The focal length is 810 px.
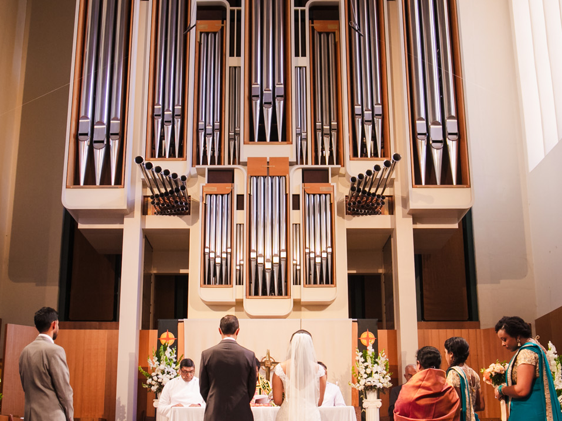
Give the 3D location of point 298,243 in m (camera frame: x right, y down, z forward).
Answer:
(0.20, 0.38, 9.43)

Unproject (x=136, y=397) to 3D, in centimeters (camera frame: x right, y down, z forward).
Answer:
(-167, 216, 930)

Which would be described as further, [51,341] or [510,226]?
[510,226]

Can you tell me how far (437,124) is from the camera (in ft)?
30.8

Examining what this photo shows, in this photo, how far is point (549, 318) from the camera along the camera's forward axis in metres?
9.90

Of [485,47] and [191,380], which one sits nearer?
[191,380]

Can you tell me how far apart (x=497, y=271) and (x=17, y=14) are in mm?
7339

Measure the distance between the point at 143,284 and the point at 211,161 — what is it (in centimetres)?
173

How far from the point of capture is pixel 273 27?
10252 mm

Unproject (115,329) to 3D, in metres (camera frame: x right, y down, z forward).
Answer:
(-2.01, 1.45, 9.77)

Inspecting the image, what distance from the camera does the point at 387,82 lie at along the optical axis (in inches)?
392

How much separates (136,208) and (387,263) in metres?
3.40

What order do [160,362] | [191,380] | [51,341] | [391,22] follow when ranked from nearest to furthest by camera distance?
1. [51,341]
2. [191,380]
3. [160,362]
4. [391,22]

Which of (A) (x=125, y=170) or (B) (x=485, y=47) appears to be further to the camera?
(B) (x=485, y=47)

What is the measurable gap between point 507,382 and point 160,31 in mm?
6678

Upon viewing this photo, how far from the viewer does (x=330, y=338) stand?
902 centimetres

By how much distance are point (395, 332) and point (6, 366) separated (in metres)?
4.38

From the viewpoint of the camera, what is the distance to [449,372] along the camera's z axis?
4948 mm

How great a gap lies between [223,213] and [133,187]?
3.57ft

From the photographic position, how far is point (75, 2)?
37.7ft

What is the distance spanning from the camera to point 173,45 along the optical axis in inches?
398

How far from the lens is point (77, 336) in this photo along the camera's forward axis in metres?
9.67

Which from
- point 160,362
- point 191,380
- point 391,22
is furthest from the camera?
point 391,22
